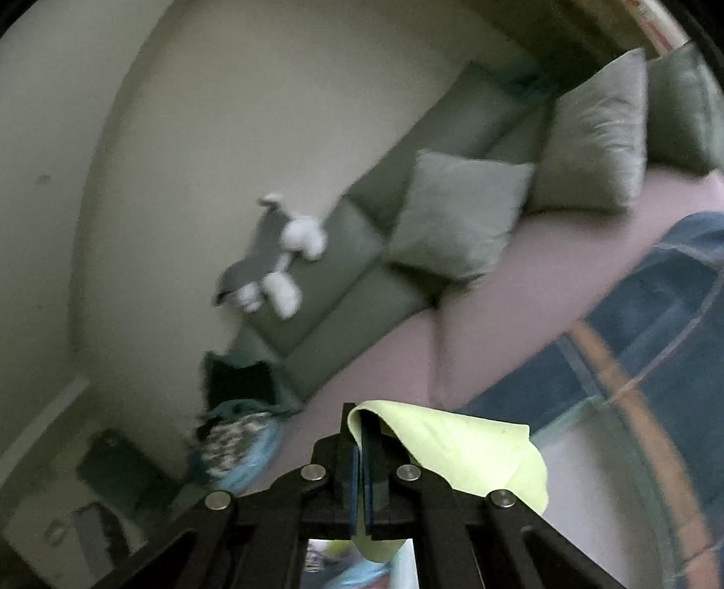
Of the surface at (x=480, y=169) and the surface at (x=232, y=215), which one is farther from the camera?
surface at (x=232, y=215)
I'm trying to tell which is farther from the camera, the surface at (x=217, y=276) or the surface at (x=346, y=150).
surface at (x=217, y=276)
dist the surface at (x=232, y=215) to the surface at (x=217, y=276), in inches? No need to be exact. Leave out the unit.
13
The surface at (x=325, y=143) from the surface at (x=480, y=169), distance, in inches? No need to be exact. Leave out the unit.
27
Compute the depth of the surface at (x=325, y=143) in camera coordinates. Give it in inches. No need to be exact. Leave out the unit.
46
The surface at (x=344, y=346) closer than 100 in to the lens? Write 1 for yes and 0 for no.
1
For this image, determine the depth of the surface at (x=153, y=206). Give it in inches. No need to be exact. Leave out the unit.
54
